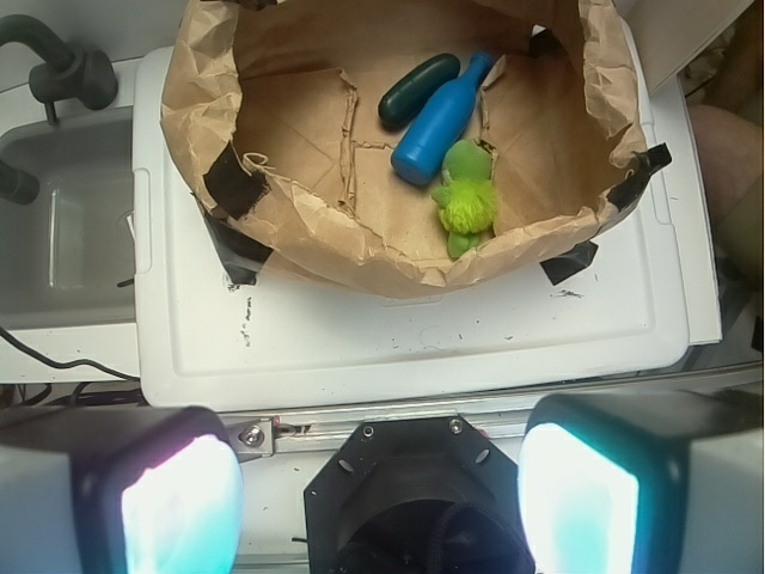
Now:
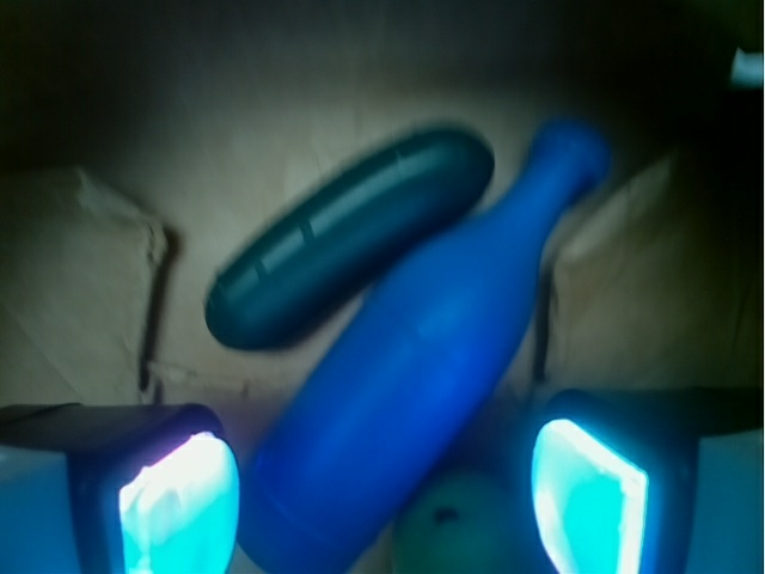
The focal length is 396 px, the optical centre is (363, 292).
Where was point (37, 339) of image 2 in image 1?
[305, 134]
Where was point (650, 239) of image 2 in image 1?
[512, 87]
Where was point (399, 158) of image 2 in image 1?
[435, 62]
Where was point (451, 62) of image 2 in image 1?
[444, 40]
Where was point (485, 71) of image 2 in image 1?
[455, 42]
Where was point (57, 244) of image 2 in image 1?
[315, 100]
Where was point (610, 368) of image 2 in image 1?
[505, 127]
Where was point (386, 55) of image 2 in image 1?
[425, 38]
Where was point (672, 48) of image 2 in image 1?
[509, 29]
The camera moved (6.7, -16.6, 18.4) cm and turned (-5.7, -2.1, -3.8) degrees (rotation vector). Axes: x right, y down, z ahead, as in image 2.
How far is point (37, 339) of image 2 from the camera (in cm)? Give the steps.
In image 1: (305, 134)
Lens distortion: too large to triangulate
Depth by eye ≈ 10.4 cm
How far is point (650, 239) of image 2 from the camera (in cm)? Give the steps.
In image 1: (512, 87)
Lens distortion: too large to triangulate
Depth by eye ≈ 9.1 cm
